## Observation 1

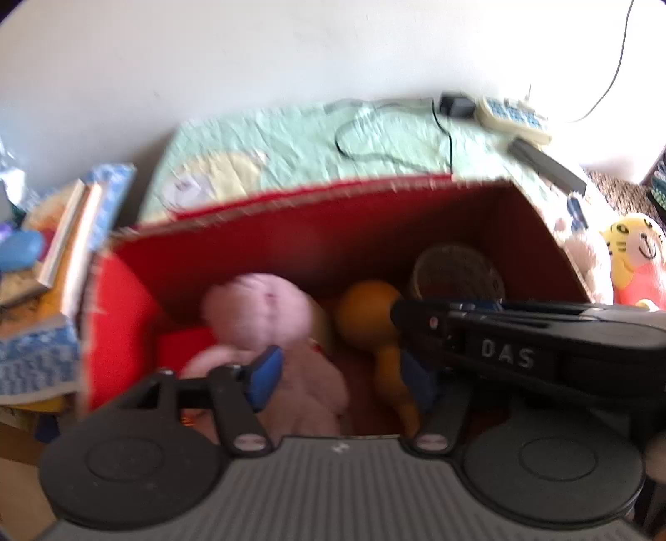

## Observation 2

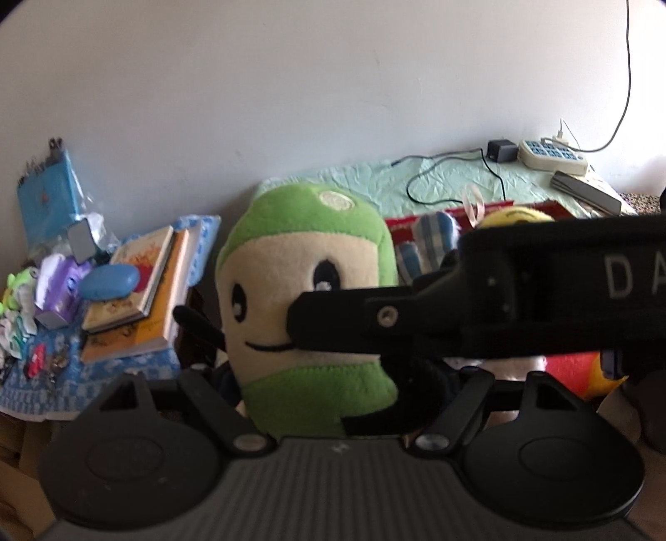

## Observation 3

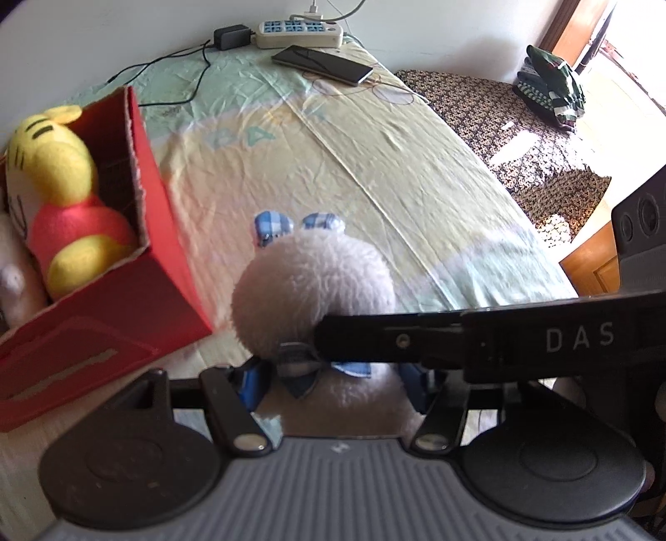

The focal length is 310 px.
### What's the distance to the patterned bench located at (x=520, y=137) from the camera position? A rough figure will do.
around 69 cm

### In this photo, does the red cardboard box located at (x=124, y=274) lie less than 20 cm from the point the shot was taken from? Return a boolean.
true

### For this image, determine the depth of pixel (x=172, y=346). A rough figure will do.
around 22 cm

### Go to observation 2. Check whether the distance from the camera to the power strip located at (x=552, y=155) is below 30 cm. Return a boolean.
false

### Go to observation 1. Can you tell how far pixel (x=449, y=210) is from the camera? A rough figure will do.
around 21 cm

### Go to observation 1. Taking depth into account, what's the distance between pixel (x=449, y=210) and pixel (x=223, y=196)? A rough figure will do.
around 28 cm

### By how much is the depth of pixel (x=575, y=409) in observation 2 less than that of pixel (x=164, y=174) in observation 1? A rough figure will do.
33 cm

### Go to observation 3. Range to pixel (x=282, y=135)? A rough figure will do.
around 35 cm

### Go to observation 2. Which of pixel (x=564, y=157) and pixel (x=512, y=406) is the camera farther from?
pixel (x=564, y=157)

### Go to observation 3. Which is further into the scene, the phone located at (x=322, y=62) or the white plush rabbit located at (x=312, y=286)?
the phone

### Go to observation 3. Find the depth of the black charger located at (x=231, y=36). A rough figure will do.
around 44 cm

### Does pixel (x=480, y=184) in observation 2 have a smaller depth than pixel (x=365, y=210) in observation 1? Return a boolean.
false

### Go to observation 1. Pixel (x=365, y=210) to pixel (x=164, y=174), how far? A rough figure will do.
around 36 cm

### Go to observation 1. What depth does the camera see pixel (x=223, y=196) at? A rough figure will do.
around 37 cm

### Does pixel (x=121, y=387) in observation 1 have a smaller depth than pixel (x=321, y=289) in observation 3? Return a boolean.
false

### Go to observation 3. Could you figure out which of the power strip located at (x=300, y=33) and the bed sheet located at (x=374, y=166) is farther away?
the power strip

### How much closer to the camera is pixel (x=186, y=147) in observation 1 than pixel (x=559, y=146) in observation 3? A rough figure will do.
31 cm

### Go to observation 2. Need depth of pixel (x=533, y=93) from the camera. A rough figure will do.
around 52 cm

